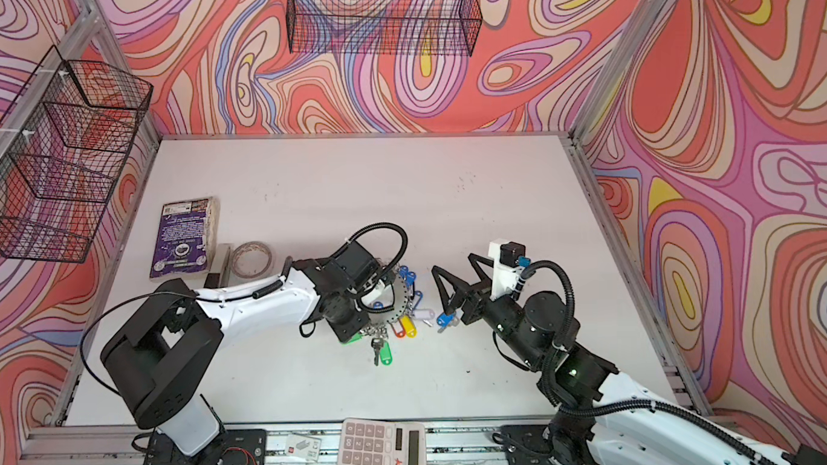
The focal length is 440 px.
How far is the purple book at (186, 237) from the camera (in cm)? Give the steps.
Edges: (156, 235), (216, 239)
Actual size ≈ 14.0 cm
Apparent size = √((216 - 156)² + (239 - 235)²) = 60 px
Depth = focal length · actual size / apparent size = 440 · 14.0 / 60 = 102.7 cm
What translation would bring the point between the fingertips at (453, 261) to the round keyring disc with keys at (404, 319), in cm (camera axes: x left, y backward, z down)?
7.3, -11.6, 13.9
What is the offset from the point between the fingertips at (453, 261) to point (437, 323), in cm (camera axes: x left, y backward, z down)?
0.6, -11.7, 14.8
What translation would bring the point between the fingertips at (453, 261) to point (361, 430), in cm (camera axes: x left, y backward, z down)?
16.3, 2.4, 28.4
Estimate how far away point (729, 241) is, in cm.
78.1
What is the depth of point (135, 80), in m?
0.859
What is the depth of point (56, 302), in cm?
85.4
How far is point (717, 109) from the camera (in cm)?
80.9
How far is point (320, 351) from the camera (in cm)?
85.8
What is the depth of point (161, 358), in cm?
46.2
